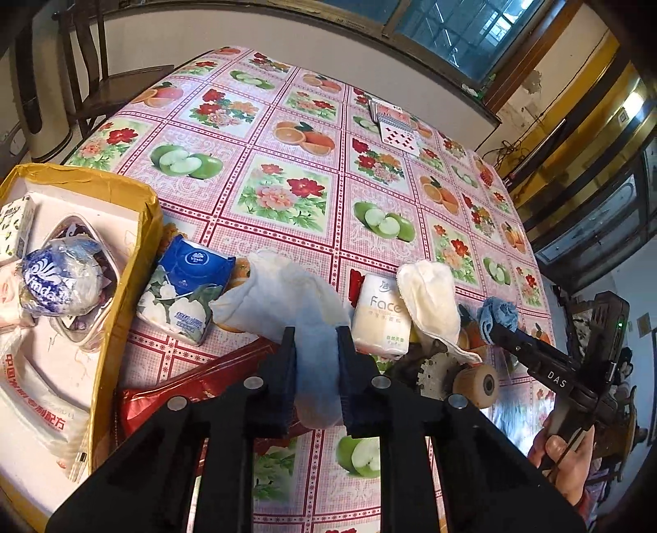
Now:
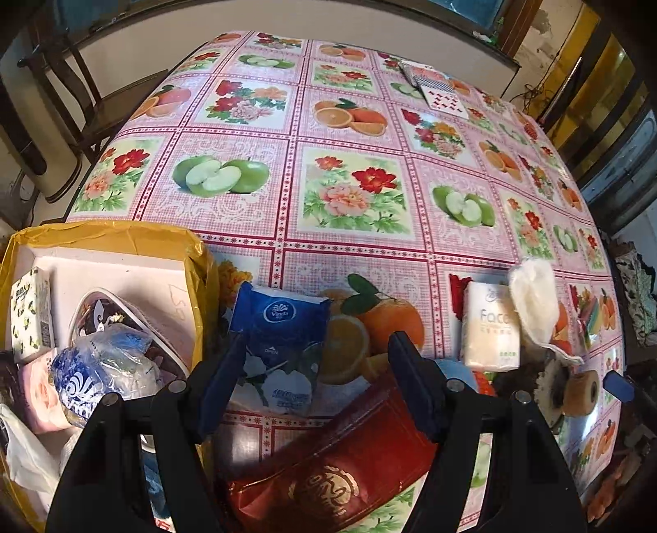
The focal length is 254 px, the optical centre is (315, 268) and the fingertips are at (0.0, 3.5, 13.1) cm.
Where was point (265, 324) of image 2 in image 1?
[184, 264]
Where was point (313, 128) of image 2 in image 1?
[268, 141]
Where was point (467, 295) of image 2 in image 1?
[363, 285]
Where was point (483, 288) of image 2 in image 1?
[377, 279]
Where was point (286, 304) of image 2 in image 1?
[203, 253]
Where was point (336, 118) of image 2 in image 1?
[291, 137]
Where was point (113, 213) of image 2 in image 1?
[99, 170]
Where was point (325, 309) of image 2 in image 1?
[230, 264]
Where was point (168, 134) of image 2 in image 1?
[156, 123]
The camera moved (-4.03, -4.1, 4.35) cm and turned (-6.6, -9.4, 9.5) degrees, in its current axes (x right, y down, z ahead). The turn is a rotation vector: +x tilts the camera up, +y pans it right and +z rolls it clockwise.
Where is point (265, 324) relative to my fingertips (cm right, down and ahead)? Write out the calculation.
Same point in image 1: (184, 264)
Lens distortion: small
Without the rotation = (184, 264) rotated by (6.6, 9.4, -9.5) degrees = (231, 253)
Disparity in y = 253 − 324 = -71 px
Pixels from centre = 253 − 268 = -15 px
Depth = (focal length × move down − pixels from centre × move ahead) / disparity = (254 × (-4.1) − (-15) × 4.35) / (-71) = (-1041.4 − (-65.25)) / (-71) = -976.15 / (-71) = 13.7 cm
Right of the camera = (x − centre x) × depth / focal length = (265 − 315) × 13.7 / 254 = -2.7 cm
Down from the camera = (y − centre y) × depth / focal length = (324 − 268) × 13.7 / 254 = 3.0 cm
From the fingertips = (right, down, depth) − fingertips = (-2.7, 3.0, 13.7) − (0.0, 3.5, 13.1) = (-2.7, -0.5, 0.6) cm
If I closed now, would that point be between the fingertips? maybe
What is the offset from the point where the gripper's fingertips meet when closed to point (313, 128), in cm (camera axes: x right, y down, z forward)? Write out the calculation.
Same point in image 1: (268, 141)
Lens distortion: too large to triangulate
Depth by eye ≈ 24.1 cm
Right of the camera ≈ -0.2 cm
Down from the camera ≈ -14.9 cm
From the fingertips = (right, down, depth) − fingertips = (-0.2, -14.9, 24.1) − (0.0, 3.5, 13.1) = (-0.2, -18.4, 11.0) cm
If I closed now, would that point be between the fingertips? no
